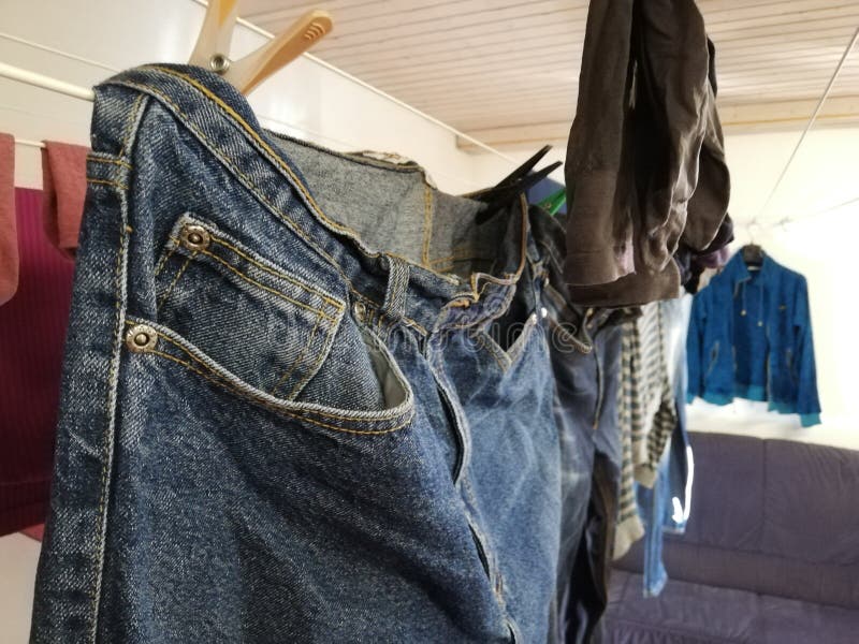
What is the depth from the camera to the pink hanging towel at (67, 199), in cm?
49.6
